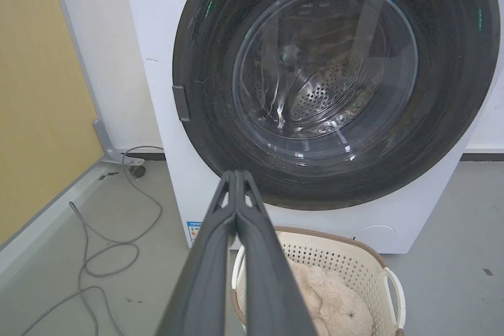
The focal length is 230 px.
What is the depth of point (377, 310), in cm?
43.1
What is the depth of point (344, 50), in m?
0.394
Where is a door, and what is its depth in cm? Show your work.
Location: (455, 94)
Endpoints: (176, 105), (481, 105)
Span in the image = 481 - 176 = 305 px
Actual span ≈ 48.0 cm
Depth = focal length · actual span / span in the image = 230 · 48.0 / 305 = 36.2 cm
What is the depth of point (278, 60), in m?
0.414
